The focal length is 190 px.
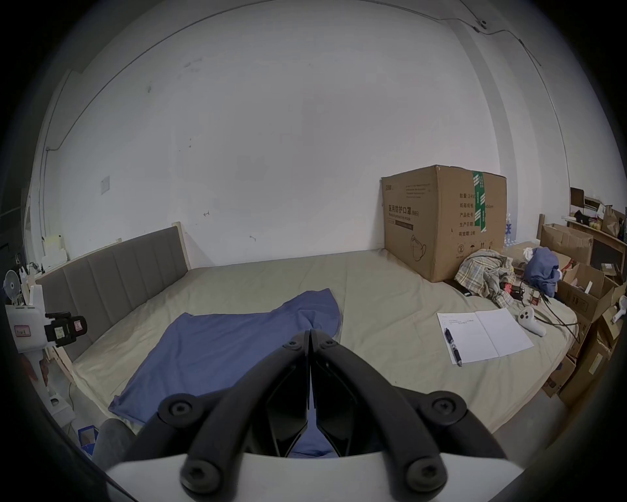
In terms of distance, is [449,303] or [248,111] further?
[248,111]

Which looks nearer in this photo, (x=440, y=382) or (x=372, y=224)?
(x=440, y=382)

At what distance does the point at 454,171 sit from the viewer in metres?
0.573

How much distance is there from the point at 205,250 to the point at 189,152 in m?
0.772

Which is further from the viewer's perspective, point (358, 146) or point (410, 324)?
point (358, 146)

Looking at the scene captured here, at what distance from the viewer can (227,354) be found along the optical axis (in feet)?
1.423

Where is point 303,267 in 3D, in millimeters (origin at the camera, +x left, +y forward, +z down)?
(60, 1077, 91)

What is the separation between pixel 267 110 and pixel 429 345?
150.3 cm

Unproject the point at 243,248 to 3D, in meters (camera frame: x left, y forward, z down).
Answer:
(0.504, 1.281, -0.020)

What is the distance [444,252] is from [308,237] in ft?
2.799

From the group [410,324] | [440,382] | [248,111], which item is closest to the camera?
[440,382]

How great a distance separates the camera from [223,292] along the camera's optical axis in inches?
32.45

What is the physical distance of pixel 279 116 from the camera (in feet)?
3.379

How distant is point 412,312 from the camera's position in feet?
1.758

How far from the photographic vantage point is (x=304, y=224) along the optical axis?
1244 mm

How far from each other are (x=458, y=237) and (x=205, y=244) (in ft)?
5.169

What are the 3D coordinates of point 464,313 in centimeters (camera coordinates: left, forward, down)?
(-49.7, 45.8, 20.5)

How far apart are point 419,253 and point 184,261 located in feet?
5.098

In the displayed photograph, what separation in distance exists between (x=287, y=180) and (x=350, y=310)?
919 millimetres

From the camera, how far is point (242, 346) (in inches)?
18.35

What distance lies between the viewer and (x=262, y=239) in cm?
126.7

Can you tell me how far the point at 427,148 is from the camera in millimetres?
1073

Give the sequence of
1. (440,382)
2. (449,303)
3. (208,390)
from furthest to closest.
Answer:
1. (449,303)
2. (208,390)
3. (440,382)
